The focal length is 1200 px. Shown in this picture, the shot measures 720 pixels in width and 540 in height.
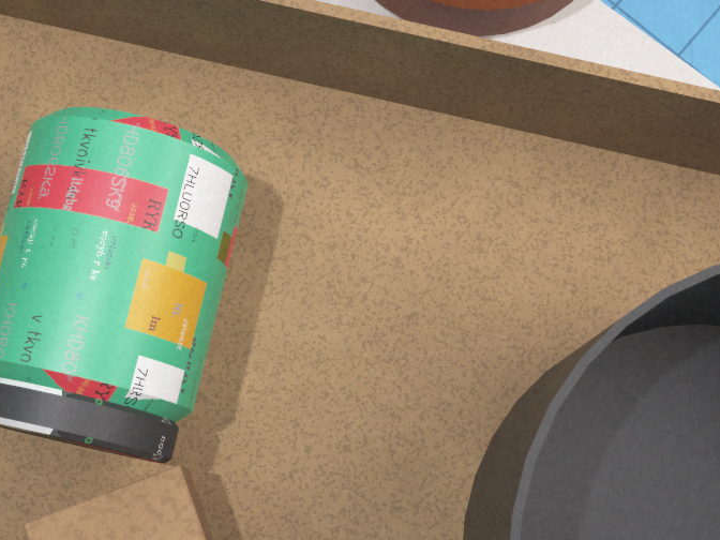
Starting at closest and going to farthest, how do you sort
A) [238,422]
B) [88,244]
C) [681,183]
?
[88,244] → [238,422] → [681,183]

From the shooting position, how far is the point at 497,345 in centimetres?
48.2

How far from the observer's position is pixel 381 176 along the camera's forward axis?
1.617 ft

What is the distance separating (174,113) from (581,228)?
0.571 feet

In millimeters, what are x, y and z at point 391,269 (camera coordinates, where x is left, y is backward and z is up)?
(-13, -485, 0)

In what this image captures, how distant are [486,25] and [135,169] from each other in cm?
17.2

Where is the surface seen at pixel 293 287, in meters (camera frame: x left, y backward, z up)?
(0.027, -0.481, -0.007)

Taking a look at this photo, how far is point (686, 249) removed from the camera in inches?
19.48

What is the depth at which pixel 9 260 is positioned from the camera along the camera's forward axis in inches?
15.95

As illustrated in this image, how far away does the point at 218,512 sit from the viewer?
1.514 feet

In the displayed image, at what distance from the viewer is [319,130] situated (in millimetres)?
495

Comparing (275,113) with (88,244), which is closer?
(88,244)

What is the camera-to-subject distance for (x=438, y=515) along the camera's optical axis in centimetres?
46.7

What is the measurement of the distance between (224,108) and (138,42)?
4.5 centimetres

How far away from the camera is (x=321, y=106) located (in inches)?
19.59

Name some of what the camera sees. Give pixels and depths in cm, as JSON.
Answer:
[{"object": "jar", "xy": [104, 283], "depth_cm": 39.4}]

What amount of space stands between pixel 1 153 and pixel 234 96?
0.320 feet

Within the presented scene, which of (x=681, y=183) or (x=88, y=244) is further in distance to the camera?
(x=681, y=183)
